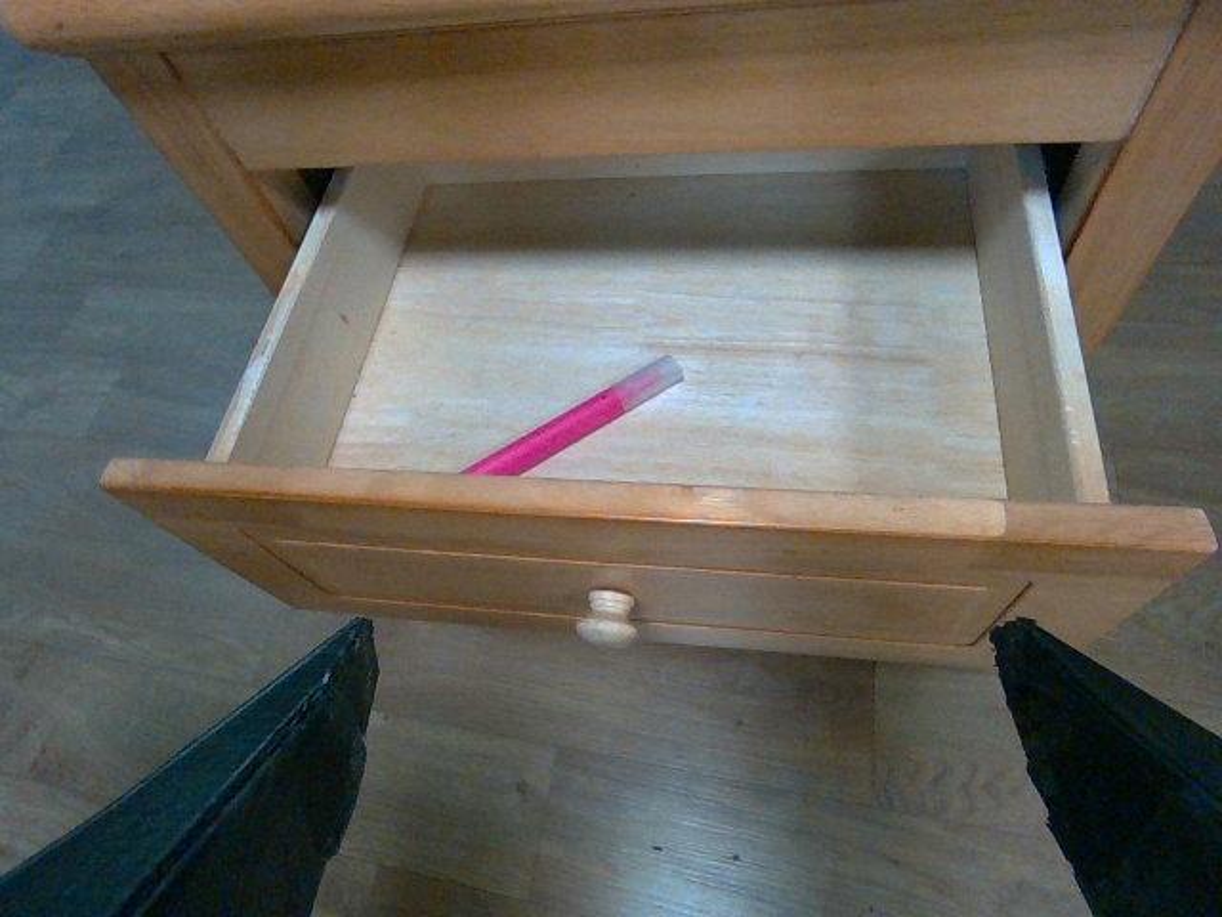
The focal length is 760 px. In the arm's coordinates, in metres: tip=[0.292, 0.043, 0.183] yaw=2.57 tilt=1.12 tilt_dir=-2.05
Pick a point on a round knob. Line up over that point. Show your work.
Round knob: at (606, 614)
Where the gripper would land: (747, 905)
Offset right in the image ≈ -0.041 m
Offset up in the image ≈ 0.079 m
Image right, in the arm's axes = (cos(yaw), sin(yaw)) = (cos(2.57), sin(2.57)) = (-0.841, 0.541)
Image up, in the arm's axes = (-sin(yaw), cos(yaw)) = (-0.541, -0.841)
Move = offset right × image right + offset up × image up = -0.041 × (-0.841, 0.541) + 0.079 × (-0.541, -0.841) = (-0.008, -0.089) m
Goal = tip + move = (0.292, 0.043) + (-0.008, -0.089) = (0.284, -0.046) m
Length of the move = √((-0.008)² + (-0.089)²) = 0.089 m
Already lined up (within 0.02 m)? 0.089 ≥ 0.02, so no
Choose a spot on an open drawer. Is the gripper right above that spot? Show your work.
Open drawer: at (802, 595)
Where the gripper would land: (747, 905)
Offset right in the image ≈ 0.033 m
Offset up in the image ≈ 0.078 m
Image right, in the arm's axes = (cos(yaw), sin(yaw)) = (cos(2.57), sin(2.57)) = (-0.841, 0.541)
Image up, in the arm's axes = (-sin(yaw), cos(yaw)) = (-0.541, -0.841)
Move = offset right × image right + offset up × image up = 0.033 × (-0.841, 0.541) + 0.078 × (-0.541, -0.841) = (-0.070, -0.048) m
Goal = tip + move = (0.292, 0.043) + (-0.070, -0.048) = (0.222, -0.005) m
Length of the move = √((-0.070)² + (-0.048)²) = 0.085 m
Lined up (within 0.02 m)? 0.085 ≥ 0.02, so no
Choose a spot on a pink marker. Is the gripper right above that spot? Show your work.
Pink marker: at (568, 423)
Where the gripper would land: (747, 905)
Offset right in the image ≈ -0.065 m
Offset up in the image ≈ 0.189 m
Image right, in the arm's axes = (cos(yaw), sin(yaw)) = (cos(2.57), sin(2.57)) = (-0.841, 0.541)
Image up, in the arm's axes = (-sin(yaw), cos(yaw)) = (-0.541, -0.841)
Move = offset right × image right + offset up × image up = -0.065 × (-0.841, 0.541) + 0.189 × (-0.541, -0.841) = (-0.048, -0.194) m
Goal = tip + move = (0.292, 0.043) + (-0.048, -0.194) = (0.244, -0.151) m
Length of the move = √((-0.048)² + (-0.194)²) = 0.200 m
Lined up (within 0.02 m)? 0.200 ≥ 0.02, so no
